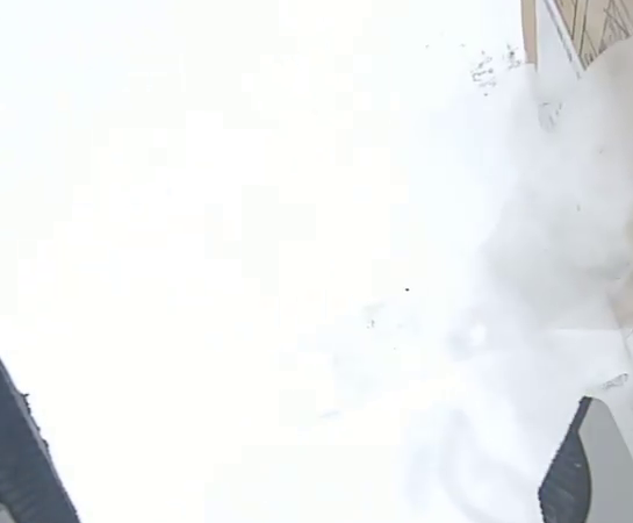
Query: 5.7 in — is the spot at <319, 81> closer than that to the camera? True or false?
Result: False.
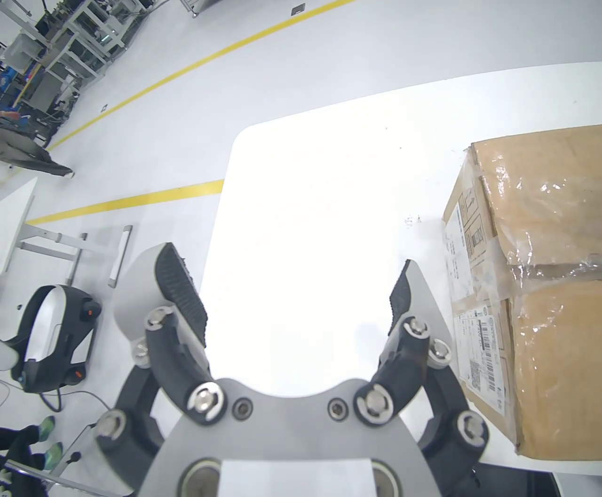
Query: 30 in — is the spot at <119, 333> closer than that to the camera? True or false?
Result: False.
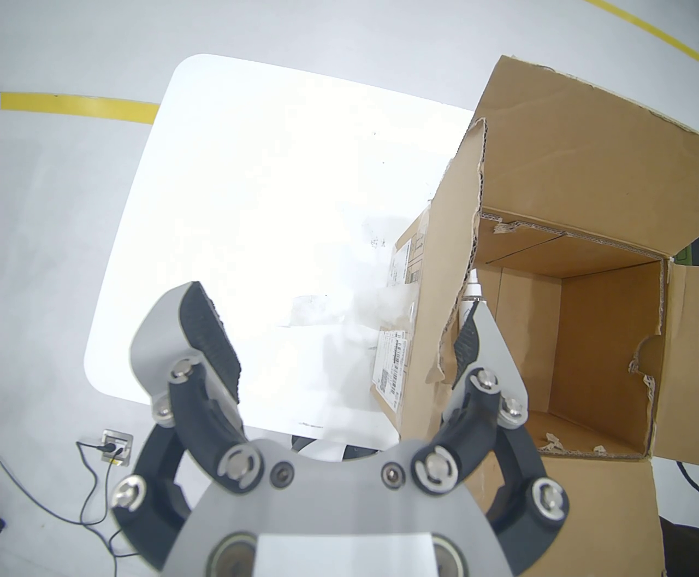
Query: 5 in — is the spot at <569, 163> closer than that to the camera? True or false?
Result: False.
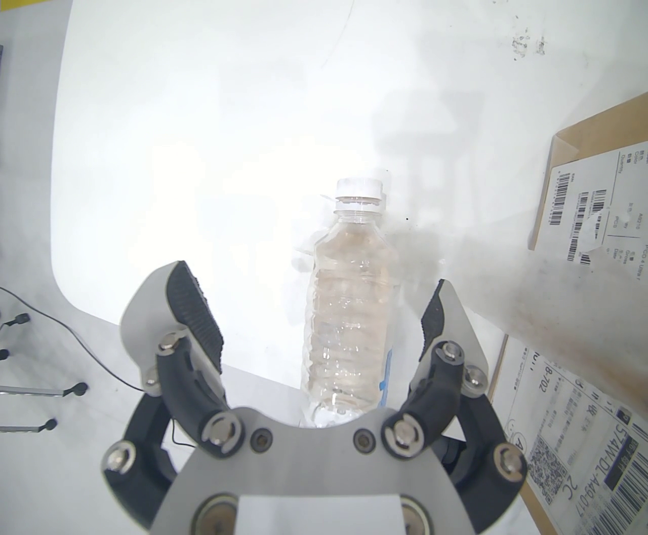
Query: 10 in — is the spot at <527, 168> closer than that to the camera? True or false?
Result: True.
